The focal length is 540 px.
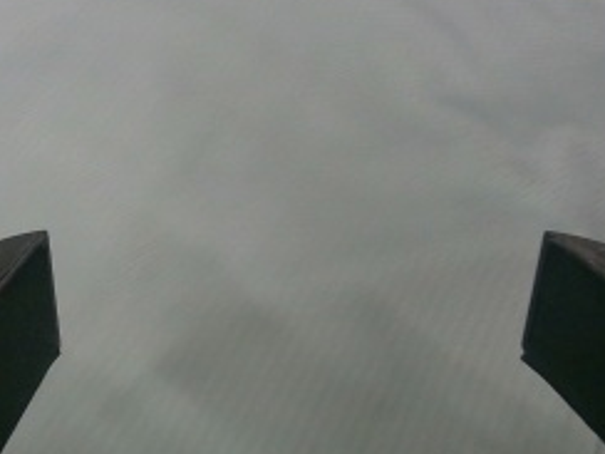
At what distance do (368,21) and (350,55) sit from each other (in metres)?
0.017

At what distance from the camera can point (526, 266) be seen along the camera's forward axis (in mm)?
166

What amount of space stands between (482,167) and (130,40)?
0.126 m

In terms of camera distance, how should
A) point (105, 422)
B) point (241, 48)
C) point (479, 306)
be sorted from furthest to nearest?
point (241, 48) → point (479, 306) → point (105, 422)

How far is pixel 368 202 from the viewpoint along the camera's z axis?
16.8 centimetres

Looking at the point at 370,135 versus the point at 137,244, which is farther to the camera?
the point at 370,135

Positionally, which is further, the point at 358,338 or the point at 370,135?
the point at 370,135

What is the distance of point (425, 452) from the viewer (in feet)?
0.475

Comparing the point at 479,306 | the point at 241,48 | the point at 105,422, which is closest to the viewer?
the point at 105,422

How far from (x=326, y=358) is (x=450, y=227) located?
0.055 m

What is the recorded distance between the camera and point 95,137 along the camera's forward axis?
0.166 m

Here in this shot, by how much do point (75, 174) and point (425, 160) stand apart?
0.110 metres

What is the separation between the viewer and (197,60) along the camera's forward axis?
0.601 ft

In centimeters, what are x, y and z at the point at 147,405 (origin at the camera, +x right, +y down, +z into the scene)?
(-4.1, 4.7, 14.0)

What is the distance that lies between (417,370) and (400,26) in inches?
4.74

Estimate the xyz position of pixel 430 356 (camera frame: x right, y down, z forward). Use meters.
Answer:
(0.035, 0.036, 0.154)

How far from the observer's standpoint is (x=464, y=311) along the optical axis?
0.523 ft

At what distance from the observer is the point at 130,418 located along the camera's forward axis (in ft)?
0.454

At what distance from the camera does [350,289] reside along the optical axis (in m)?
0.158

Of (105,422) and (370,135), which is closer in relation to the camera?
(105,422)

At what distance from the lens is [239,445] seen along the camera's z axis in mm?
140

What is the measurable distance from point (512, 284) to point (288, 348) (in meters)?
0.068

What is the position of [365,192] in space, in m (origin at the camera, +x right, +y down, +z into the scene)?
(0.019, -0.011, 0.170)
